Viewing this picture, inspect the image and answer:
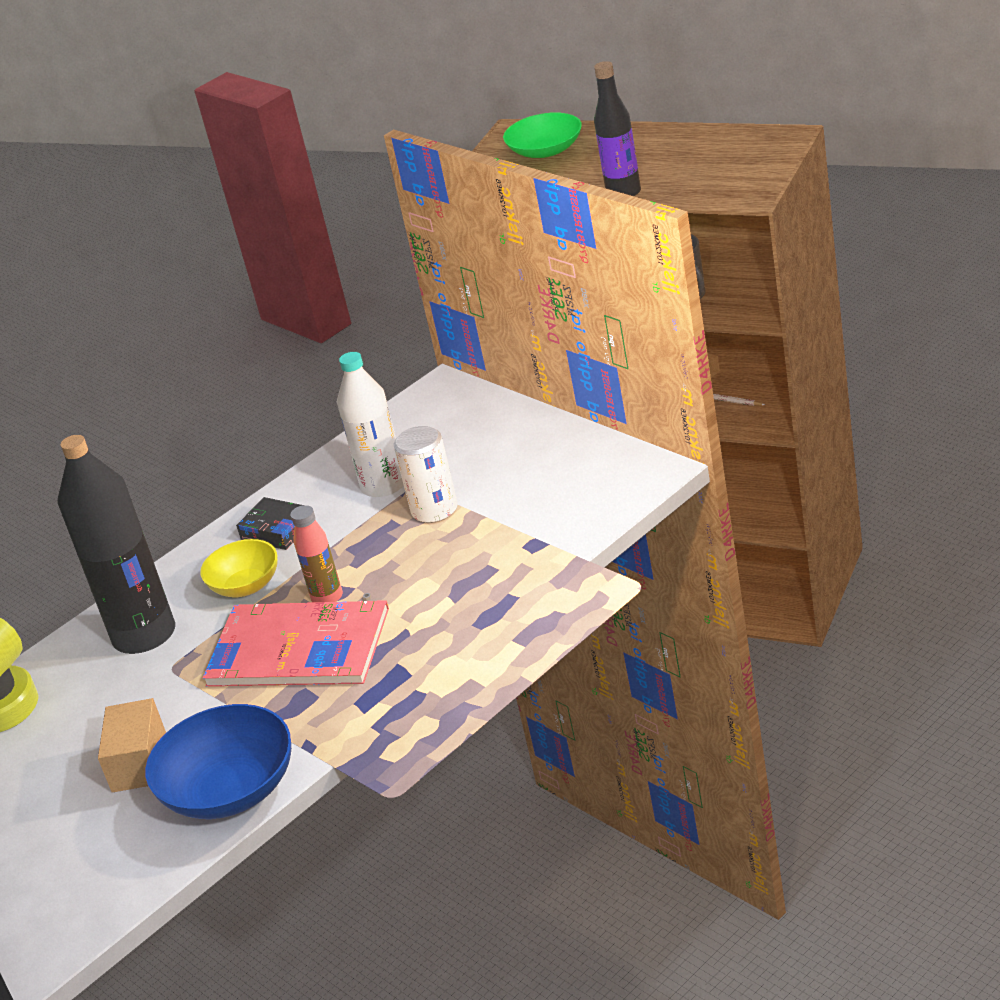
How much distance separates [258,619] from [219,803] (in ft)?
1.06

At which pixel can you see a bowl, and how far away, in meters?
(219, 761), 2.390 meters

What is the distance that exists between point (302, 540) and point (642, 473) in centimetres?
48.9

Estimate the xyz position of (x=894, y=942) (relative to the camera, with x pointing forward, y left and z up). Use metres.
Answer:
(3.150, -0.628, -0.704)

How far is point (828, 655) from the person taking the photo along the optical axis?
12.210ft

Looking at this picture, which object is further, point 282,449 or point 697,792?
point 282,449

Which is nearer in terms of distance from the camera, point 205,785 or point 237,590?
point 205,785

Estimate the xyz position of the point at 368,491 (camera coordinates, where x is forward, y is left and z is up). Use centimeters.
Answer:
(278.9, 18.5, 1.2)

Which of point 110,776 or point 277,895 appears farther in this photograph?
point 277,895

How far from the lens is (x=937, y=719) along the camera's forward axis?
11.593 feet

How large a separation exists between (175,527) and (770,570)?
137.2cm

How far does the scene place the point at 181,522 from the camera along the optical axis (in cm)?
447.0

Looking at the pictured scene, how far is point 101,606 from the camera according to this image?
2566mm

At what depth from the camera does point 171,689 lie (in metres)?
2.53

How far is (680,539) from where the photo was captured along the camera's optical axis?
2.85 m

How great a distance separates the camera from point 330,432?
15.289 ft

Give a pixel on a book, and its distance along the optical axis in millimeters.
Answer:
(297, 644), 2529 millimeters

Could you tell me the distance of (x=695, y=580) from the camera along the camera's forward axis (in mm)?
2876

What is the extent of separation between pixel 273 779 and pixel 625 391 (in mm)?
796
